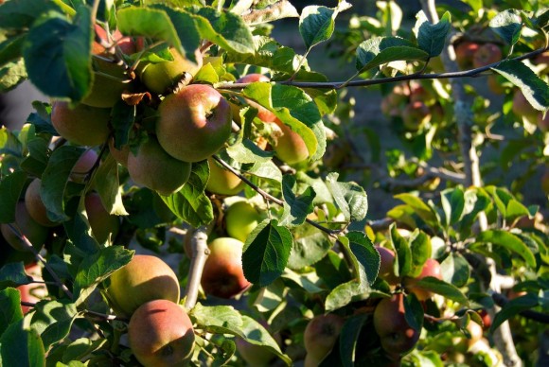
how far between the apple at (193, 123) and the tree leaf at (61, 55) 0.7 ft
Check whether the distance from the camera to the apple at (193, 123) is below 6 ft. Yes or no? Yes
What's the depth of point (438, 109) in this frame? 8.5 ft
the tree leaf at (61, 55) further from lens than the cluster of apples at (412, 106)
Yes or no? No
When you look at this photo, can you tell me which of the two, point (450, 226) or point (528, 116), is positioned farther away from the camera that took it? Point (528, 116)
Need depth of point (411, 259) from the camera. 4.7 ft
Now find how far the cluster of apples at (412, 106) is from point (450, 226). 3.1 ft
